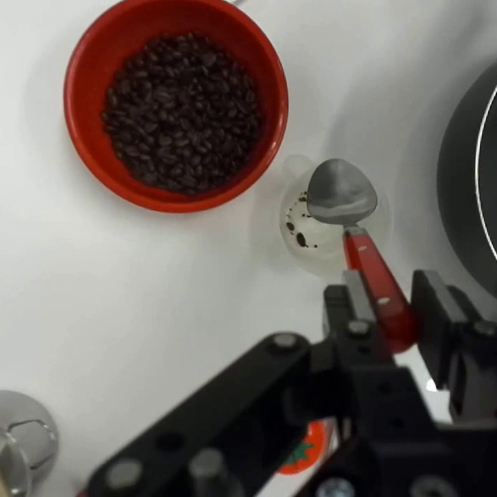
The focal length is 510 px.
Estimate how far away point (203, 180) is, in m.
0.404
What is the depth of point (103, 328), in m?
0.426
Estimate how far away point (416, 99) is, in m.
0.437
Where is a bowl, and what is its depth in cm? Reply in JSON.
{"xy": [140, 19], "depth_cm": 37.5}
